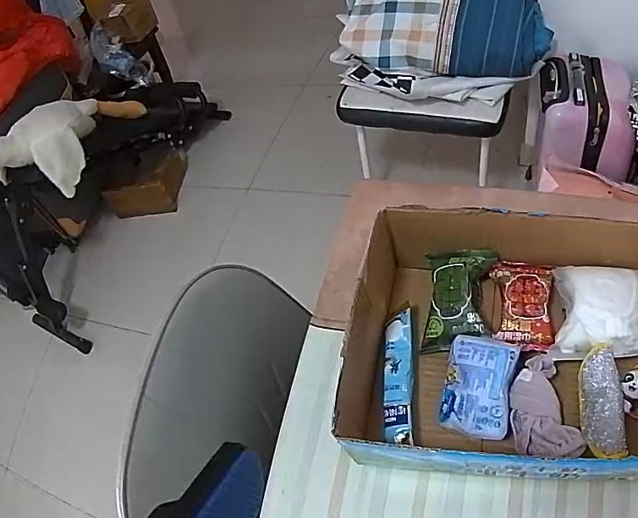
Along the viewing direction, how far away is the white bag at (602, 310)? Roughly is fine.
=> About 45 centimetres.
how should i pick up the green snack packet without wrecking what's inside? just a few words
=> grip gently, don't squeeze hard
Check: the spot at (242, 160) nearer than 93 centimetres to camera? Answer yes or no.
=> No.
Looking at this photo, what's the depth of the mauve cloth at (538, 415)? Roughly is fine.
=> About 43 centimetres from the camera.
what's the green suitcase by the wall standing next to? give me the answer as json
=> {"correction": "the suitcase is pink, not green", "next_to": "a stool with folded fabric stacked on it"}
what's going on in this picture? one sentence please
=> an open cardboard box holding assorted packets and soft items sits on a table in a tiled room, with chairs, a suitcase and other household stuff around it.
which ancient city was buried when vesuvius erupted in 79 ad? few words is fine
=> pompeii, along with herculaneum
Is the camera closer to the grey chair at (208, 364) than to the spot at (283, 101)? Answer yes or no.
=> Yes.
